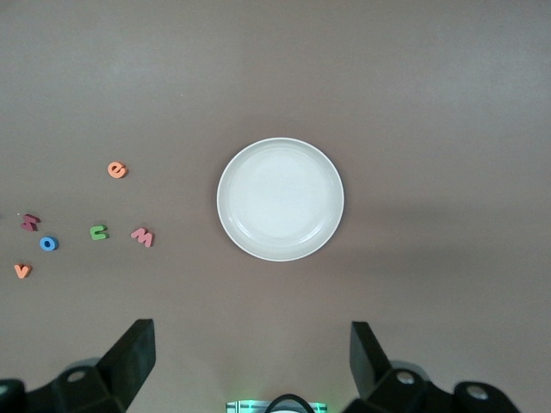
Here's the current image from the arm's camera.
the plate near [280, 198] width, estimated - 19.9 cm
